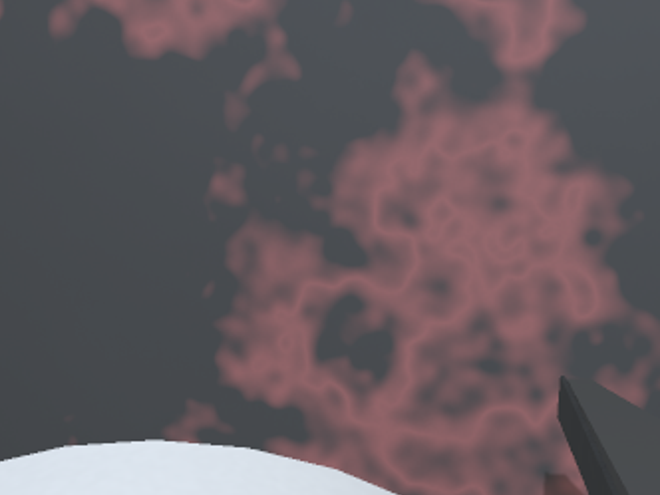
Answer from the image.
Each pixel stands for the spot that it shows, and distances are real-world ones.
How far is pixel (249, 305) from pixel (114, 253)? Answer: roughly 0.034 metres
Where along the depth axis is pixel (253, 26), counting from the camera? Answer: roughly 0.211 metres
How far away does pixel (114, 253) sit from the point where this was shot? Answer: roughly 0.227 metres
